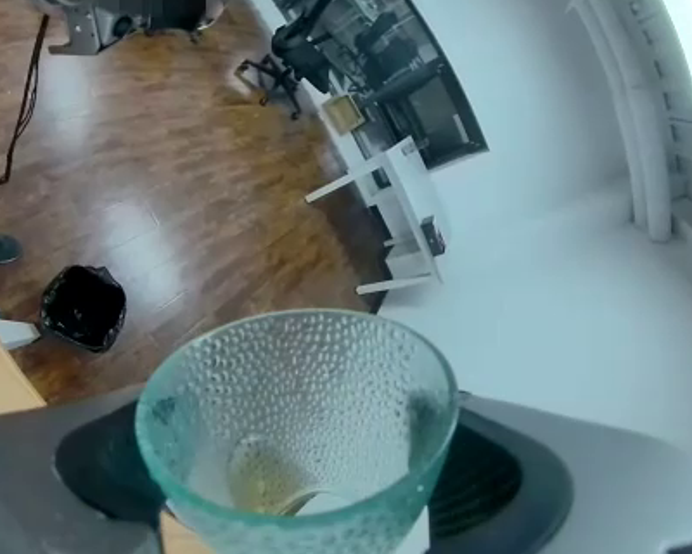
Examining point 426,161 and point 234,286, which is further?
point 426,161

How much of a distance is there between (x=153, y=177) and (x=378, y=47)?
7.786ft

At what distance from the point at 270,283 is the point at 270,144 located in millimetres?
1010

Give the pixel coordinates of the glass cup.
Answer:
(294, 409)

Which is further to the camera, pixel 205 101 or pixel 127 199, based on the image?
pixel 205 101

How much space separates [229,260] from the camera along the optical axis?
124.8cm

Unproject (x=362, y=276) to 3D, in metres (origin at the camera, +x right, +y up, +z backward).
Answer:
(0.142, 0.007, -2.247)

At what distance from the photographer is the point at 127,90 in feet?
2.824

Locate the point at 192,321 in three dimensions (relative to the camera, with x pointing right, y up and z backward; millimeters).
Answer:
(-673, -208, -1035)

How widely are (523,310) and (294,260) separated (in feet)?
4.718

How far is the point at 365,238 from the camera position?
7.990 feet

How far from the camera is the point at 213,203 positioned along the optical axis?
1223 mm

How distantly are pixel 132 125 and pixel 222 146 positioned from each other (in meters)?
0.532

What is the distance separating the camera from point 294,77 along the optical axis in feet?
5.721

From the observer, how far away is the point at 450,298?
1.929 metres

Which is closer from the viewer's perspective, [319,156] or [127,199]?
[127,199]

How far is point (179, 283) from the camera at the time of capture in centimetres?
101.2

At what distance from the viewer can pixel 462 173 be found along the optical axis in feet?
7.223
